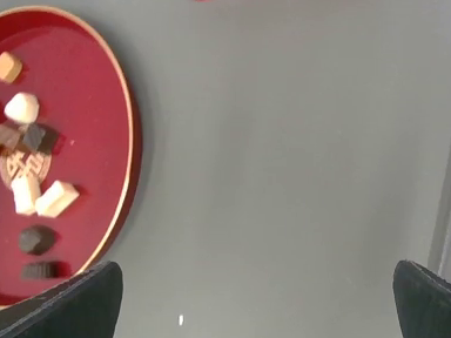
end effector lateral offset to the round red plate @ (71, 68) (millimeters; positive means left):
194
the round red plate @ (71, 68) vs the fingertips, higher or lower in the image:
higher
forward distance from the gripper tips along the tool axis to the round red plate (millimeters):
325
